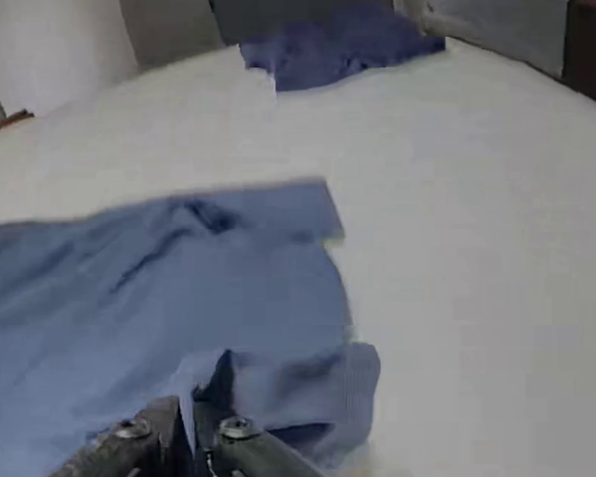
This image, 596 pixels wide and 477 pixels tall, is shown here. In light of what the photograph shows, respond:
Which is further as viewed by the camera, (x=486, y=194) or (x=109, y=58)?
(x=109, y=58)

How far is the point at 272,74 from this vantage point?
28.98 inches

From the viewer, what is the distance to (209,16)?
1.62 m

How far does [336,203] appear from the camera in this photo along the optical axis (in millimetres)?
374

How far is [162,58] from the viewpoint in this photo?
165.0 centimetres

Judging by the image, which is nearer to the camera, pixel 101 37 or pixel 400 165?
pixel 400 165

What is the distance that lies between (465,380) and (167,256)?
23.2cm

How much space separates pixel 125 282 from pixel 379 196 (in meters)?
0.23

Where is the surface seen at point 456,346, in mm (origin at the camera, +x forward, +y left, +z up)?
(240, -96, -62)

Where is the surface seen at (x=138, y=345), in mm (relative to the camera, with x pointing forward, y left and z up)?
(254, 100, -70)

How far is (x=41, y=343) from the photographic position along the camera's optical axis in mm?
265

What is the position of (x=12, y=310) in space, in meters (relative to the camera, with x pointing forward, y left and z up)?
(0.299, 0.237, -0.064)

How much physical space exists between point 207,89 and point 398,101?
401 mm

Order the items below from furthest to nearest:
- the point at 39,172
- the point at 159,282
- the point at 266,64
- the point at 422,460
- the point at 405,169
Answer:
the point at 266,64 > the point at 39,172 > the point at 405,169 > the point at 159,282 > the point at 422,460

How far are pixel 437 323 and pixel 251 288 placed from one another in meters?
0.12

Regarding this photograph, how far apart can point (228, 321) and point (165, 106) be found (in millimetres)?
607

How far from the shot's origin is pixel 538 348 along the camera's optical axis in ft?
0.75

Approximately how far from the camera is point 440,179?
0.38 metres

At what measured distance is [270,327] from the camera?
25.8 cm

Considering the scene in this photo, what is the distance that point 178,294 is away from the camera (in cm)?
28.7

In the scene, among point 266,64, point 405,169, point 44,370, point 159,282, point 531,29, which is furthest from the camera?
point 531,29

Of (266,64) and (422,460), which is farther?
(266,64)

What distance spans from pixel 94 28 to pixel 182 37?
3.653 feet
